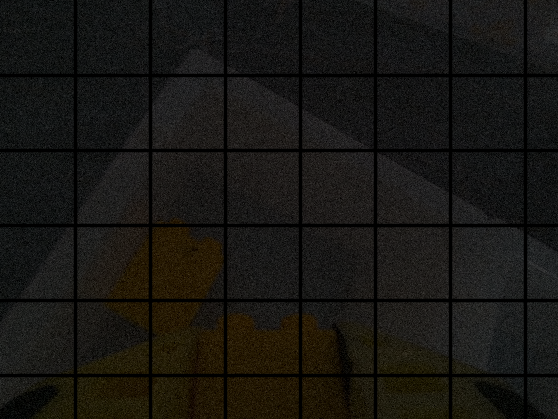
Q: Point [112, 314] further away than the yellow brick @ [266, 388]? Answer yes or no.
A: Yes.
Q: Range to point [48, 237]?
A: Approx. 16.4 centimetres.
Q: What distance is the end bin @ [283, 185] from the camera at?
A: Approx. 16.1 centimetres.
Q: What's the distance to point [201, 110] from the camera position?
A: Approx. 12.3 centimetres.
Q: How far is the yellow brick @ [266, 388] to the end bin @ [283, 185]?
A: Approx. 9.8 centimetres.
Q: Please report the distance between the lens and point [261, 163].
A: Approx. 15.0 centimetres.
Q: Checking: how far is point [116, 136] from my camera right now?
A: Approx. 18.4 centimetres.
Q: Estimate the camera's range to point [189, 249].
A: Approx. 14.6 centimetres.
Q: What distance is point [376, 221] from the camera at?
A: Approx. 15.3 centimetres.
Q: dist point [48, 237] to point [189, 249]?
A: Approx. 7.2 centimetres.
